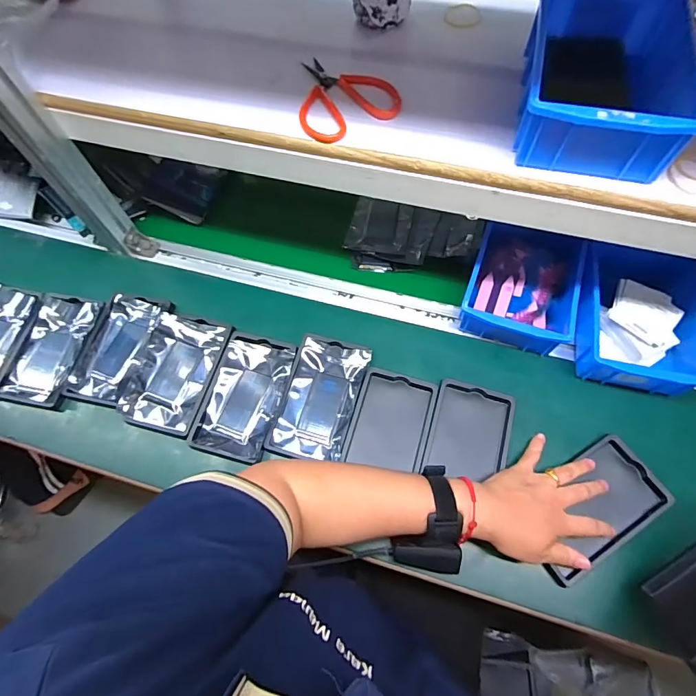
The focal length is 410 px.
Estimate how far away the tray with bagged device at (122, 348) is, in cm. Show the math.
Opposite edges: (146, 299), (84, 401)
True span parallel to the image plane ≈ 16.2 cm
Span in the image = √((146 - 84)² + (401 - 299)²) = 119 px
Depth = focal length · true span / span in the image = 410 · 16.2 / 119 = 55.8 cm
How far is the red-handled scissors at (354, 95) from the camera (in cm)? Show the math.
Opposite edges: (300, 106), (401, 106)
True span parallel to the image plane ≈ 10.4 cm
Span in the image = 401 - 300 = 101 px
Depth = focal length · true span / span in the image = 410 · 10.4 / 101 = 42.2 cm
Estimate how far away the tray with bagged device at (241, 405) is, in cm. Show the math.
Opposite edges: (264, 338), (220, 456)
True span parallel to the image plane ≈ 15.9 cm
Span in the image = √((264 - 220)² + (456 - 338)²) = 126 px
Depth = focal length · true span / span in the image = 410 · 15.9 / 126 = 51.7 cm
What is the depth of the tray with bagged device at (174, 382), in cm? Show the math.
Opposite edges: (194, 318), (147, 429)
True span parallel to the image plane ≈ 15.7 cm
Span in the image = √((194 - 147)² + (429 - 318)²) = 121 px
Depth = focal length · true span / span in the image = 410 · 15.7 / 121 = 53.2 cm
